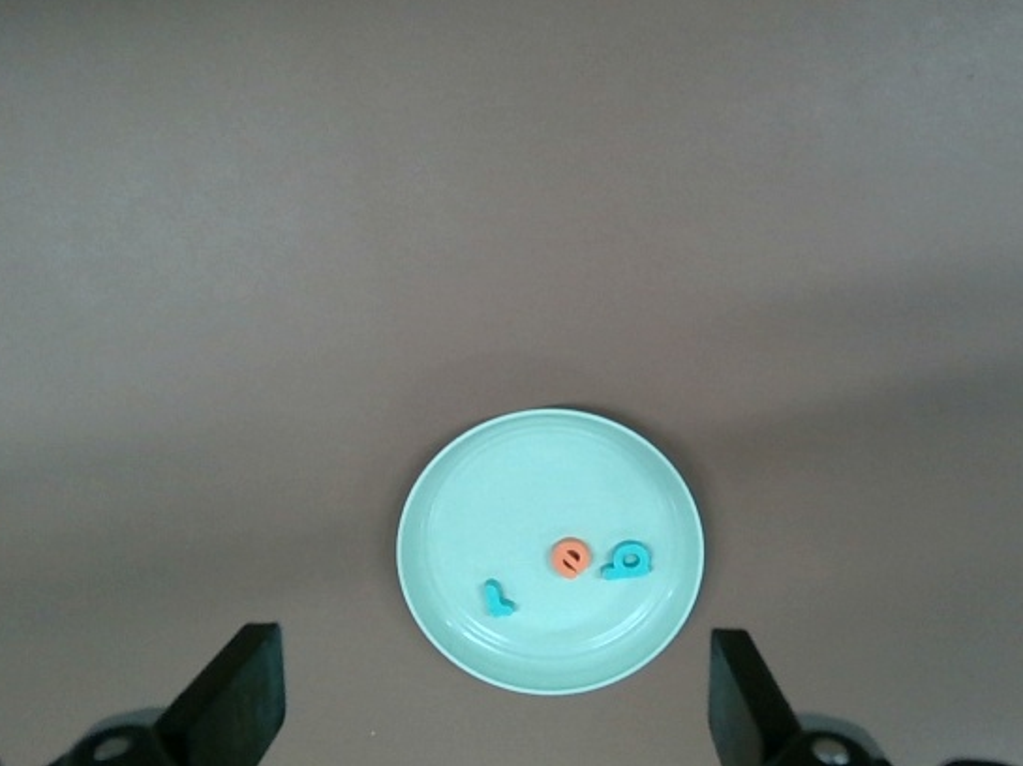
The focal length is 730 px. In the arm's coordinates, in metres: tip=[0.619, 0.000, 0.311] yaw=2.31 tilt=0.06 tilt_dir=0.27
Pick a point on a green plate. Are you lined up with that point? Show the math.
Green plate: at (490, 489)
Where the gripper would land: (541, 393)
Error right in the image ≈ -0.035 m
Error up in the image ≈ -0.063 m
Image right, in the arm's axes = (cos(yaw), sin(yaw)) = (cos(2.31), sin(2.31)) = (-0.674, 0.739)
Image up, in the arm's axes = (-sin(yaw), cos(yaw)) = (-0.739, -0.674)
Move = error right × image right + error up × image up = -0.035 × (-0.674, 0.739) + (-0.063) × (-0.739, -0.674) = (0.070, 0.017) m
New position = tip + move = (0.619, 0.000) + (0.070, 0.017) = (0.689, 0.017) m
Length of the move = √(0.070² + 0.017²) = 0.072 m
Lined up (within 0.02 m)? 0.072 ≥ 0.02, so no
